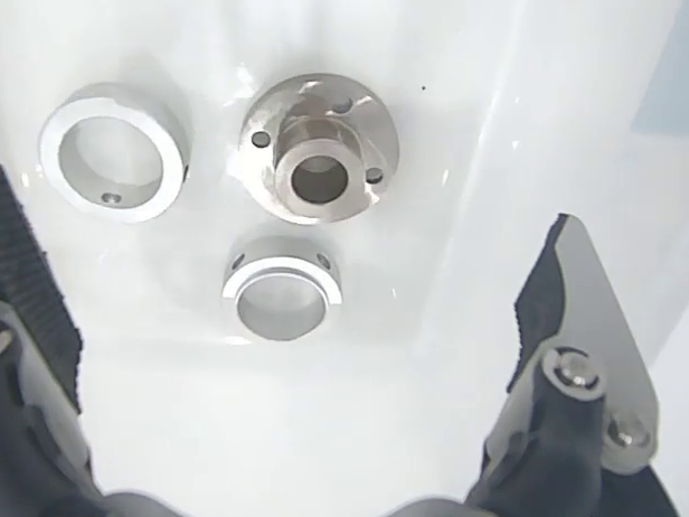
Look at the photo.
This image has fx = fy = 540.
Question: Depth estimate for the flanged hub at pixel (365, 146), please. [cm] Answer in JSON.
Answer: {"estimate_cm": 17.6}

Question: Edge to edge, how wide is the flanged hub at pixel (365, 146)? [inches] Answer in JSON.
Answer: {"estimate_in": 2.2}

